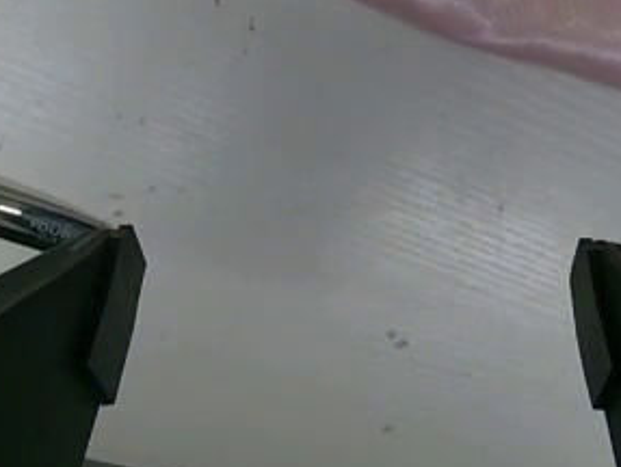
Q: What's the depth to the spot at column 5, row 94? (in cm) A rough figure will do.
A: About 24 centimetres
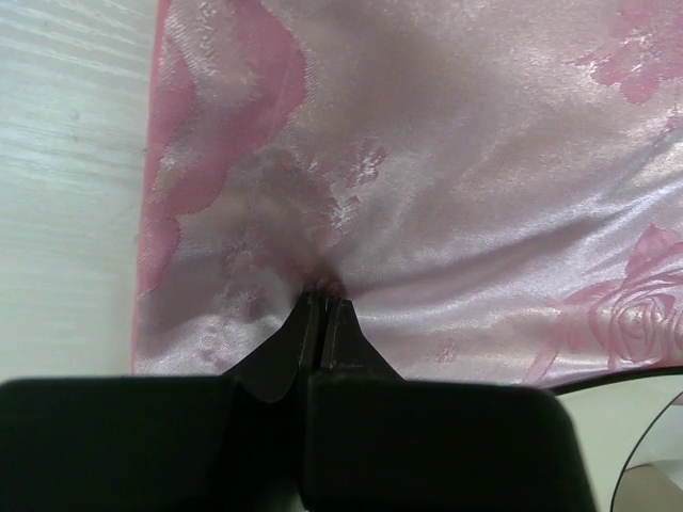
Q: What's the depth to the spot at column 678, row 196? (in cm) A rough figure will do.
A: About 15 centimetres
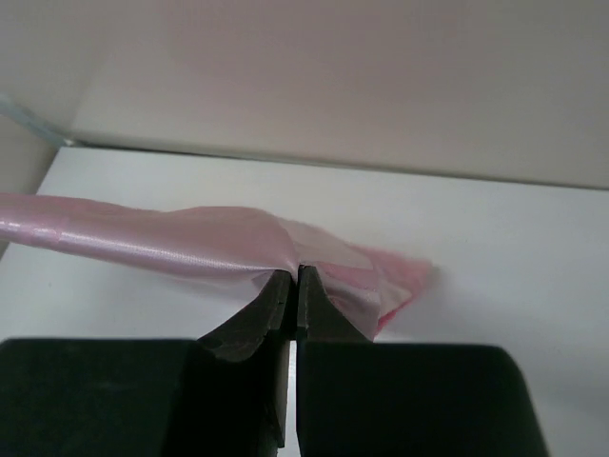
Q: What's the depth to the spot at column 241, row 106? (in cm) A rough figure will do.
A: About 50 centimetres
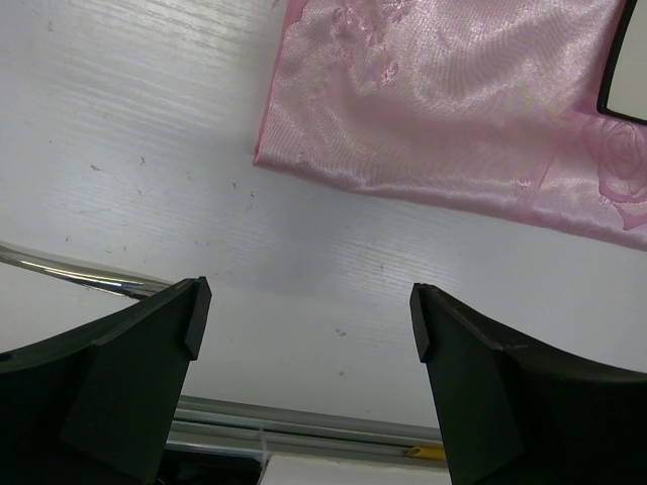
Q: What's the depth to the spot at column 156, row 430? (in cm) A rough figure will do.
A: About 11 centimetres
